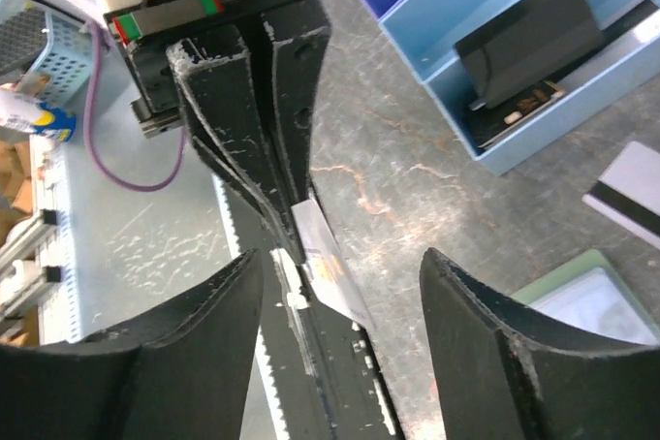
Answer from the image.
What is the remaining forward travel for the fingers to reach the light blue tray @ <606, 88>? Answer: ~15.1 cm
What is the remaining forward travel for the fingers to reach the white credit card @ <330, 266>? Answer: ~1.6 cm
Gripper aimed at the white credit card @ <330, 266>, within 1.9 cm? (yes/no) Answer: no
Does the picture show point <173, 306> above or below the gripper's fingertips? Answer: below
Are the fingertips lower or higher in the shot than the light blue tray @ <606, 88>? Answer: lower
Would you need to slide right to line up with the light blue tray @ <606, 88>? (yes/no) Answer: yes
